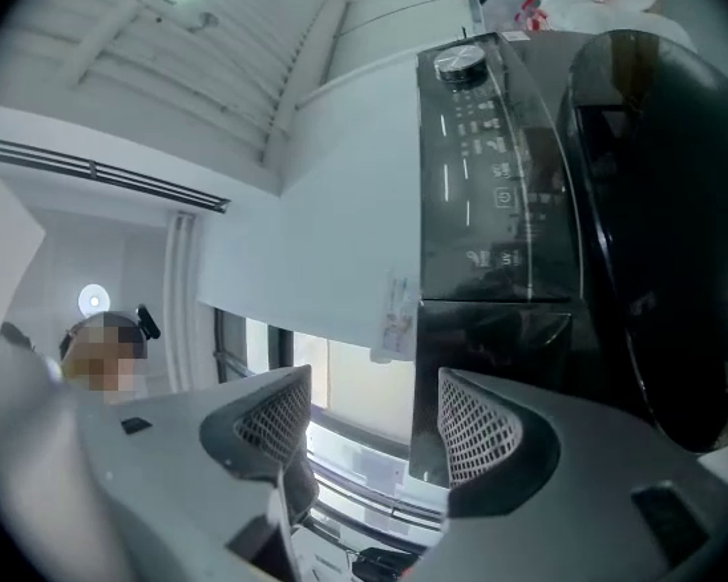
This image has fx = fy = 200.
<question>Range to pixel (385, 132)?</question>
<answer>1.18 meters</answer>
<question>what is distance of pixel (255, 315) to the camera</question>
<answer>1.90 meters</answer>
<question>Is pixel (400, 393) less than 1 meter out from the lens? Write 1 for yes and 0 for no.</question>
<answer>0</answer>
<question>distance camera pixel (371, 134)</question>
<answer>1.24 meters</answer>
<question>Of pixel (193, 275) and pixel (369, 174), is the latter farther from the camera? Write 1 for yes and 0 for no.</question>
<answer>0</answer>
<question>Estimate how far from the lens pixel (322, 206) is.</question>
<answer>1.45 meters</answer>
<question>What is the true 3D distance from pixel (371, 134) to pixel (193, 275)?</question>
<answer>3.47 meters</answer>
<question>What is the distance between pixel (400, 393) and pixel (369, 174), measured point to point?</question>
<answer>1.62 meters</answer>
